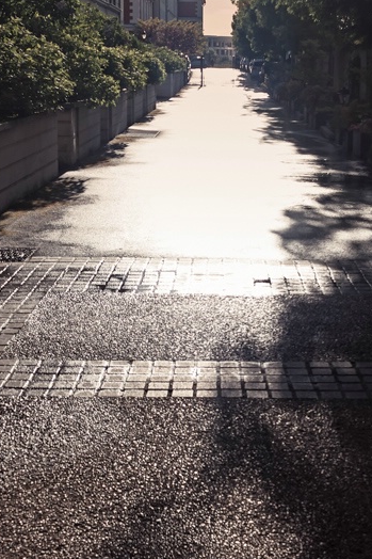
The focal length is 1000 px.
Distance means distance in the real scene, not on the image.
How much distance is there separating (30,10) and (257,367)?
43.6ft

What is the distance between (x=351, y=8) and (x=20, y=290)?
684 inches

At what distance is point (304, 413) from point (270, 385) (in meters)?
0.57

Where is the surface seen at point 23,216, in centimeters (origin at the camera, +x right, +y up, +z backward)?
(-225, 88, -1397)

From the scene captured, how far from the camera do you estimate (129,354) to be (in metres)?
7.55

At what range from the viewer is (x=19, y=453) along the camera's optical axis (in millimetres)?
5663

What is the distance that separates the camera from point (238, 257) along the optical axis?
1126cm

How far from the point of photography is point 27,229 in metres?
12.9

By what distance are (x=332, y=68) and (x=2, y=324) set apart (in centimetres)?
3866

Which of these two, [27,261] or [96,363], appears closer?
[96,363]

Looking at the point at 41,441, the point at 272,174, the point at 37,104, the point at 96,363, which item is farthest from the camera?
the point at 272,174

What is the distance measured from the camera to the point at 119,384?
22.5 ft

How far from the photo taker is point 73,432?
5994 mm

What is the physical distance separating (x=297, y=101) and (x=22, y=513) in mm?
39557

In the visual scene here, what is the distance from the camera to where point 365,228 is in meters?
13.3

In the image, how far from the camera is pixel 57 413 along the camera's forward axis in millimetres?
6318

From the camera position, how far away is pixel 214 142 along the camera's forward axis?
94.3 feet

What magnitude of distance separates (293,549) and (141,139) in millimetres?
25144

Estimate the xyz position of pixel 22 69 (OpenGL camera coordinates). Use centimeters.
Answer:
(-244, 313, -1497)

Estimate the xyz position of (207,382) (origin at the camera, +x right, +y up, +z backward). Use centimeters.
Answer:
(15, -70, -690)

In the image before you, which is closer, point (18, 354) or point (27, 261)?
point (18, 354)

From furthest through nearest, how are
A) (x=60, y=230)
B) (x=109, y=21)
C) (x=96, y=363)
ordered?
(x=109, y=21)
(x=60, y=230)
(x=96, y=363)

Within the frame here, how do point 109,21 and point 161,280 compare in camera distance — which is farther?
point 109,21
